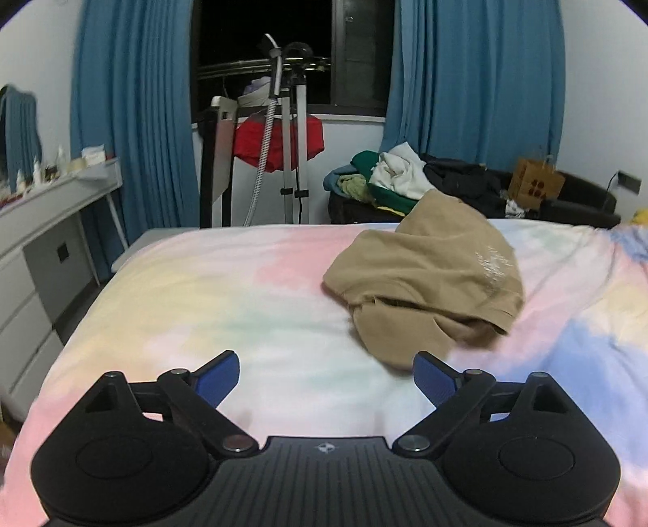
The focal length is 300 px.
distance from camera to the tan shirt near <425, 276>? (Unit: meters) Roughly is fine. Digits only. 0.33
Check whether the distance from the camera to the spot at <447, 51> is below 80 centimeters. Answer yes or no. no
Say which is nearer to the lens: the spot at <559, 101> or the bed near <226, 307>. bed near <226, 307>
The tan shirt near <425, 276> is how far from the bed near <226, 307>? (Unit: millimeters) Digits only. 243
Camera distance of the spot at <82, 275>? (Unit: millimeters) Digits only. 1561
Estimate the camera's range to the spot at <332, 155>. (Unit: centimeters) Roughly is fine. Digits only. 169
